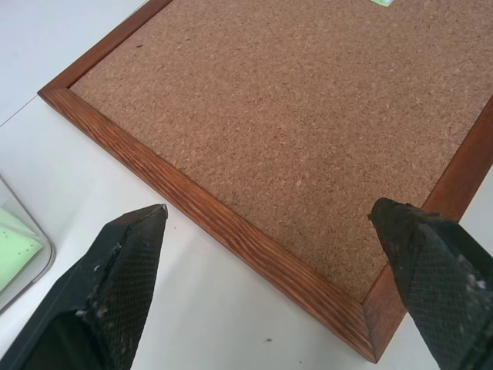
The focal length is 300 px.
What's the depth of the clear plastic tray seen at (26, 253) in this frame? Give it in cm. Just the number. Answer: 18.7
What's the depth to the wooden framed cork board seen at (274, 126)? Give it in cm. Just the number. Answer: 19.6
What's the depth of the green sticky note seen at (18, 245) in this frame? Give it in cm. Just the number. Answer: 18.9
